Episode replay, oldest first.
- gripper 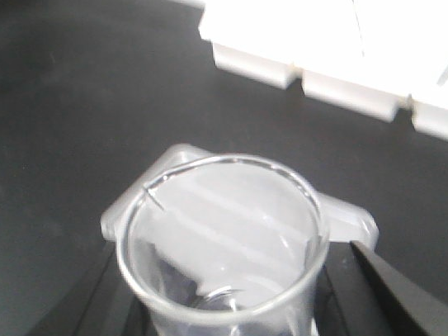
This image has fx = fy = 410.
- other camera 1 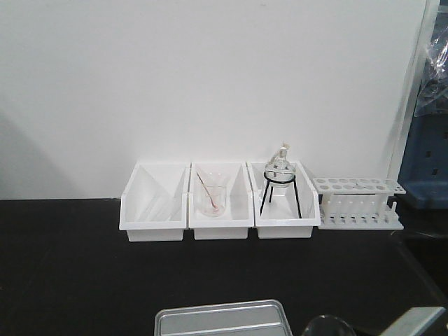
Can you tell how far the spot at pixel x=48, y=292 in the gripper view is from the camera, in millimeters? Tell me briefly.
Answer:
350 mm from the camera.
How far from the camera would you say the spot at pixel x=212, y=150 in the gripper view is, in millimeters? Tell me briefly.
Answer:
Maybe 495 mm.
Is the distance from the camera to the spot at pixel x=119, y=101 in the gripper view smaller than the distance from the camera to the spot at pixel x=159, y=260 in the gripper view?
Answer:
No.
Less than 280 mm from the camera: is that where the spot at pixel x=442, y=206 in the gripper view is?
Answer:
No.
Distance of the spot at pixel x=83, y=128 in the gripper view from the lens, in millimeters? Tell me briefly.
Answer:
Depth: 530 mm.
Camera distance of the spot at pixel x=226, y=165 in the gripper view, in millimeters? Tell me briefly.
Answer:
Depth: 123 mm.
